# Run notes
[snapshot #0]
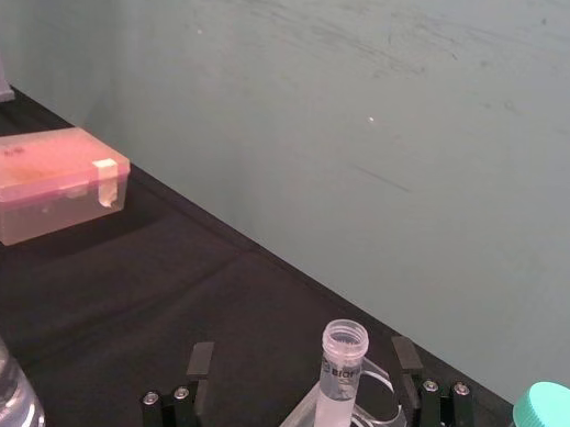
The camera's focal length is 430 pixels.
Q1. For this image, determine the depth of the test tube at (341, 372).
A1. About 6.8 inches

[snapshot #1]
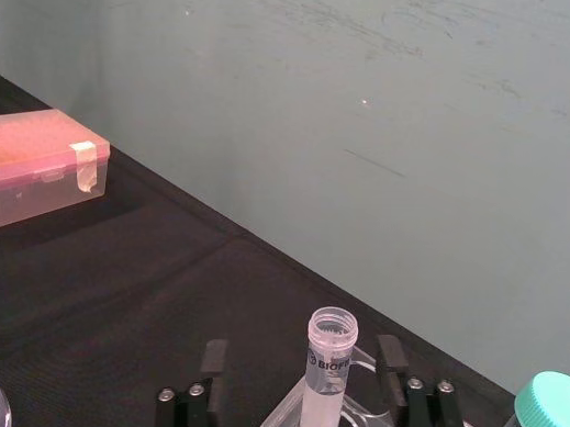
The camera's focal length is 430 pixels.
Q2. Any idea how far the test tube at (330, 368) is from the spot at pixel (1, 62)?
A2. About 53.8 inches

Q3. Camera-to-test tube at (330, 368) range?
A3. About 6.2 inches

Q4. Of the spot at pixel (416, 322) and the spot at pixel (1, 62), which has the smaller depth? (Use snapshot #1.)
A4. The spot at pixel (416, 322)

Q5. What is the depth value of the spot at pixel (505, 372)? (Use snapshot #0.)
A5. About 28.0 inches

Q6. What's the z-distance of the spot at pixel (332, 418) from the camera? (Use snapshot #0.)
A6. About 7.2 inches

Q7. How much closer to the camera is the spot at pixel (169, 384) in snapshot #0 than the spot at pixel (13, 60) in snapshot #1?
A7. 33.3 inches

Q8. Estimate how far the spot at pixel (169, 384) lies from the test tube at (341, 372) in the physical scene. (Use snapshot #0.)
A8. About 6.2 inches

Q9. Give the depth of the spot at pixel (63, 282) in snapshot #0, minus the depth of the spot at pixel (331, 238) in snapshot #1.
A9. -18.3 inches

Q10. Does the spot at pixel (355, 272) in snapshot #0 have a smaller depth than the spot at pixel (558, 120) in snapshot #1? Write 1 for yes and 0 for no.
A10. 0

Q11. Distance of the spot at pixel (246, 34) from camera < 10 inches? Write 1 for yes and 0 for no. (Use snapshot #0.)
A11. 0

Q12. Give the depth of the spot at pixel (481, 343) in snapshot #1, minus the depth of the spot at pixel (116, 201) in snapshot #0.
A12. 12.1 inches

